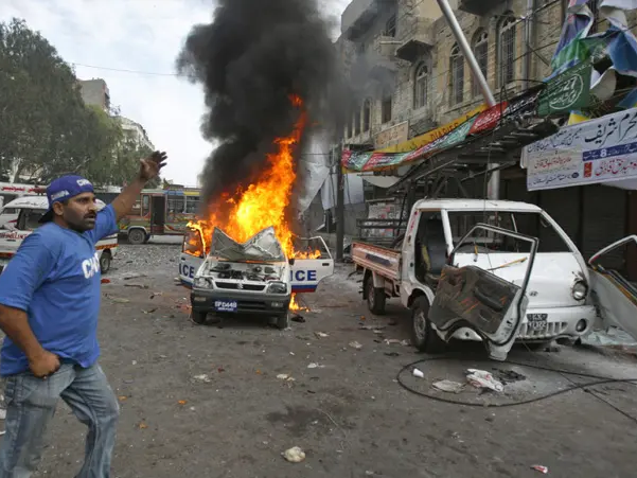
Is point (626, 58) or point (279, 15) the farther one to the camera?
point (279, 15)

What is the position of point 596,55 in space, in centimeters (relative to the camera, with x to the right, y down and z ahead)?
(517, -342, 874)

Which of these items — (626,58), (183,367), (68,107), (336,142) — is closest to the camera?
(183,367)

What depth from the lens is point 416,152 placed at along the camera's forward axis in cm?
1394

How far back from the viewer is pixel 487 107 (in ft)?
36.8

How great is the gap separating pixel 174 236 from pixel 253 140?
52.3ft

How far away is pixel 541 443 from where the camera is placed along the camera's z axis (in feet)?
11.9

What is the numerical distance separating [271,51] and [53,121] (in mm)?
18362

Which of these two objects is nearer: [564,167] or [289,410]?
[289,410]

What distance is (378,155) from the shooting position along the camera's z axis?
16489mm

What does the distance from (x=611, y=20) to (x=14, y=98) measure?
22.5 meters

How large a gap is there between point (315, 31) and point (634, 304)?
884cm

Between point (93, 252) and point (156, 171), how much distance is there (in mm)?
977

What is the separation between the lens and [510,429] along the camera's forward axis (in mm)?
3837

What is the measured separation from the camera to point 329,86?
11147 mm

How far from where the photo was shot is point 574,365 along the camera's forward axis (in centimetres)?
552

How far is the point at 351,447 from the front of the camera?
3.47m

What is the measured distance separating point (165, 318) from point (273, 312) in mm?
2073

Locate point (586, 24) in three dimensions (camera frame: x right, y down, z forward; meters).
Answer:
(5.26, -4.21, 9.22)

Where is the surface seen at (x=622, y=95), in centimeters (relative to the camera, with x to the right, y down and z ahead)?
(538, -254, 833)

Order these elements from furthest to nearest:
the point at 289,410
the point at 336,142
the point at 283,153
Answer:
the point at 336,142 > the point at 283,153 > the point at 289,410

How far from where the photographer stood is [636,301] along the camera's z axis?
4.69 meters

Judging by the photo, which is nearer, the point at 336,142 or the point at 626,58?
the point at 626,58
